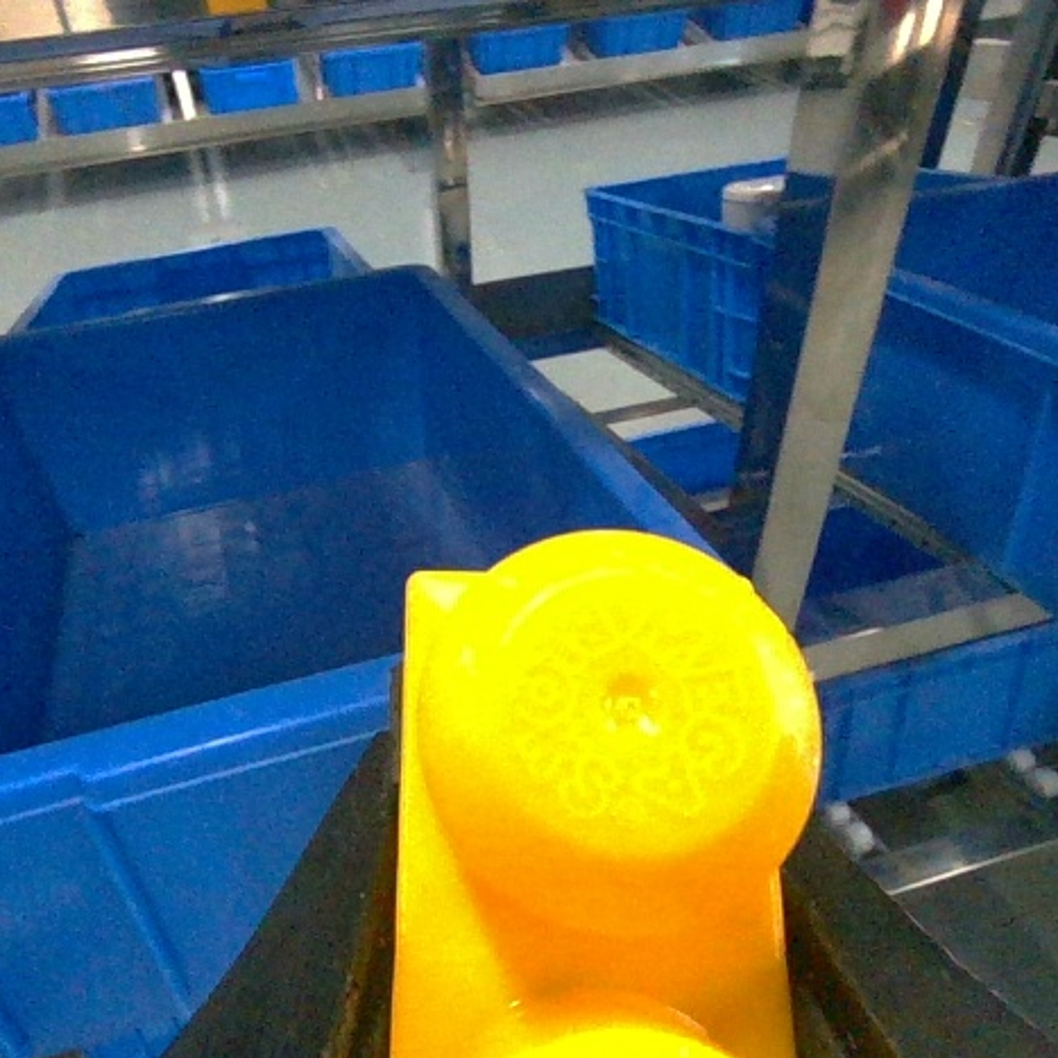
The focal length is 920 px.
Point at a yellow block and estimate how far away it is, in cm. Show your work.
Pixel: (603, 794)
Edge pixels: (400, 804), (808, 819)
Apparent size = √((808 - 400)² + (819 - 804)²) = 408 px
True size ≈ 3.0 cm
Depth = focal length × true size / apparent size = 920 × 3.0 / 408 = 6.8 cm
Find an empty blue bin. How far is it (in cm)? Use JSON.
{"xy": [150, 590], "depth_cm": 68.7}
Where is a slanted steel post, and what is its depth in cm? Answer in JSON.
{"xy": [839, 297], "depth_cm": 40.9}
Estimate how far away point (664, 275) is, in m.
0.996
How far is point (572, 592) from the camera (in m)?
0.067
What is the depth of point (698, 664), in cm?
6.6
